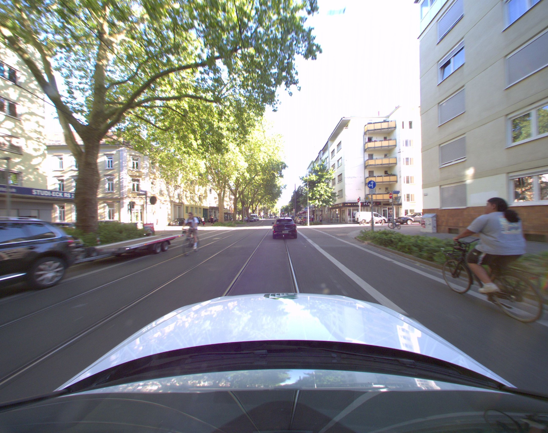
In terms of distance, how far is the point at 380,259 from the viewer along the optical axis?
735 cm

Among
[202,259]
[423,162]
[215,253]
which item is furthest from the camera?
[423,162]

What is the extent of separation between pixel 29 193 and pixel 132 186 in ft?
68.3

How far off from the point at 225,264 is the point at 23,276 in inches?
175

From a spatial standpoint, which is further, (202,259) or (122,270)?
(202,259)

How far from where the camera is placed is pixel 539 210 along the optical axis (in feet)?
28.2

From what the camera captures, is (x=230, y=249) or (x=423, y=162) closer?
(x=230, y=249)

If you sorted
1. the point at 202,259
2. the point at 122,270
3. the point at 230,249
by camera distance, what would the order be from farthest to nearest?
the point at 230,249
the point at 202,259
the point at 122,270

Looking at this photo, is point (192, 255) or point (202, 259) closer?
point (202, 259)

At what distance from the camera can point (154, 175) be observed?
35046 millimetres

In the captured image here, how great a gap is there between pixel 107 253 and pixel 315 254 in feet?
25.4

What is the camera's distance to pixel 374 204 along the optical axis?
33.0 metres

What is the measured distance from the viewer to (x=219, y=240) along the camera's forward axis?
14.1 meters

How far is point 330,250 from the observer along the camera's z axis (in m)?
9.21

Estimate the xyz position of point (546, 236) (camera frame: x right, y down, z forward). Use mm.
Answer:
(11025, 850, 8402)

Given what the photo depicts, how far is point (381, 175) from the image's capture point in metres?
31.9

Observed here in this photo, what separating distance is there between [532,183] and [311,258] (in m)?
13.0

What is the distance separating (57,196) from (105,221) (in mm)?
11404

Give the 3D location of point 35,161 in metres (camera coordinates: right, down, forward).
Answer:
(-21.21, -4.68, 17.94)

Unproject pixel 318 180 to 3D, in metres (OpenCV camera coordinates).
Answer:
(6.46, -5.51, 32.69)

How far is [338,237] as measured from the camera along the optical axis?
14.0 metres

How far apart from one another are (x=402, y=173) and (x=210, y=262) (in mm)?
32231

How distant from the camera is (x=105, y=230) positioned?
1131 centimetres
